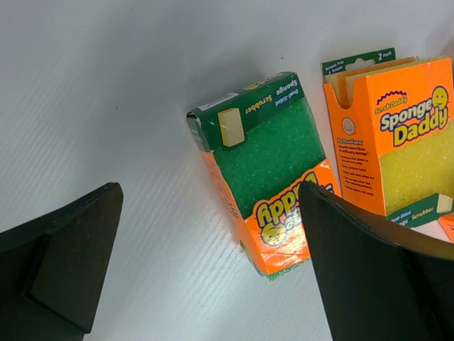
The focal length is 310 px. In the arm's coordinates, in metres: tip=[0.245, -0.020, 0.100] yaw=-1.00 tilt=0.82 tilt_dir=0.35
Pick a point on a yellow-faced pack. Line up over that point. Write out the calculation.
Yellow-faced pack: at (398, 130)
Spot straight below the gripper: (184, 167)
Offset right in the picture ≈ 0.141 m
Offset up in the picture ≈ 0.027 m
Picture right, in the arm's axes = (cos(yaw), sin(yaw)) = (cos(-1.00), sin(-1.00)) = (0.540, -0.841)
Picture up, in the arm's axes = (-sin(yaw), cos(yaw)) = (0.841, 0.540)
Move = offset right × picture right + offset up × picture up = 0.141 × (0.540, -0.841) + 0.027 × (0.841, 0.540) = (0.099, -0.104) m
New position = tip + move = (0.245, -0.020) + (0.099, -0.104) = (0.344, -0.124) m
Length of the move = √(0.099² + (-0.104)²) = 0.144 m
Lined up already (within 0.02 m)? 0.144 ≥ 0.02, so no
